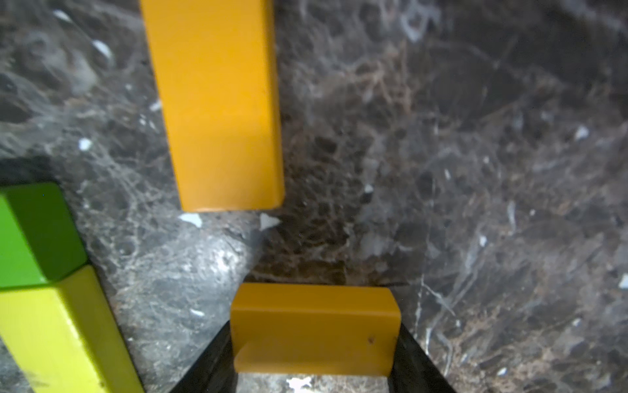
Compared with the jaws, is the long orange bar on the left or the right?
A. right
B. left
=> B
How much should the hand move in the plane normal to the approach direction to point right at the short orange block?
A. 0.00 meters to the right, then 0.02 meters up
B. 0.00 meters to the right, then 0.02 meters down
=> A
